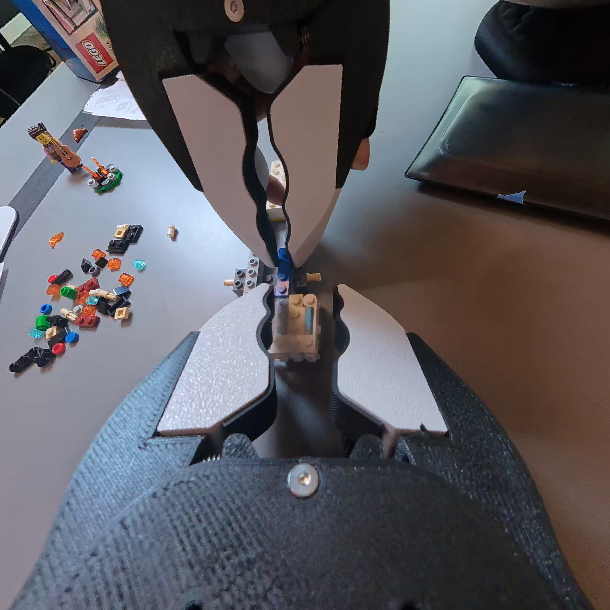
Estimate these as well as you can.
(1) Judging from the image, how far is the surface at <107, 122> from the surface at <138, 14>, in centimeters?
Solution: 32.3
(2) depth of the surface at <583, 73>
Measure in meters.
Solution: 0.178
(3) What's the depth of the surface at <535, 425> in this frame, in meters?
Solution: 0.117
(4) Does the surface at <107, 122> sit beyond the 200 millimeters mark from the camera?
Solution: Yes
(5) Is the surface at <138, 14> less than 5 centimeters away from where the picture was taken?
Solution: No
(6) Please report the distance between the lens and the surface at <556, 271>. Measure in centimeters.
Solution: 14.1
